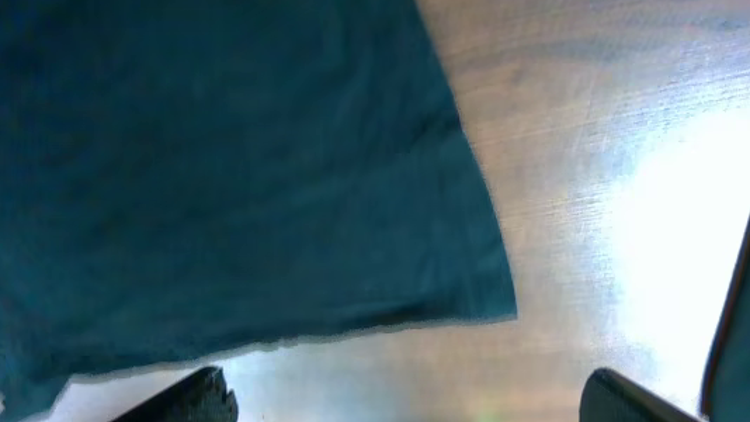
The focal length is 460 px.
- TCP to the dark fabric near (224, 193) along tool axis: 20 cm
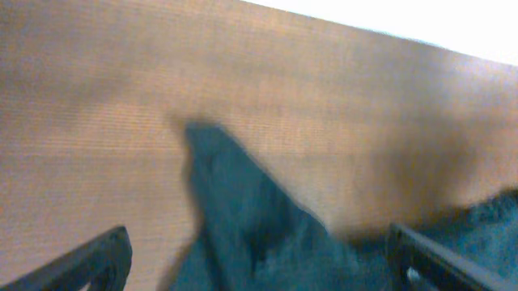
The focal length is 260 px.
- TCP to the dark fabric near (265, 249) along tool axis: 8 cm
